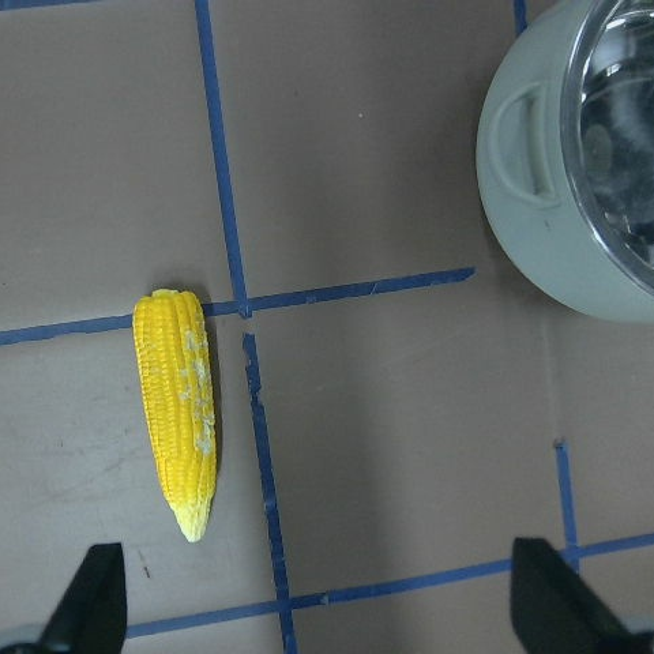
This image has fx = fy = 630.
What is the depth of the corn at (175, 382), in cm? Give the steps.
True size ≈ 18.5 cm
Edge pixels: (165, 291), (193, 541)
Size in the image = √((193 - 165)² + (541 - 291)²) = 252 px
Distance = focal length · true size / size in the image = 630 · 18.5 / 252 = 46.2 cm
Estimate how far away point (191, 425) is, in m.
0.443
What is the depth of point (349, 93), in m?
0.479
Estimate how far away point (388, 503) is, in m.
0.499
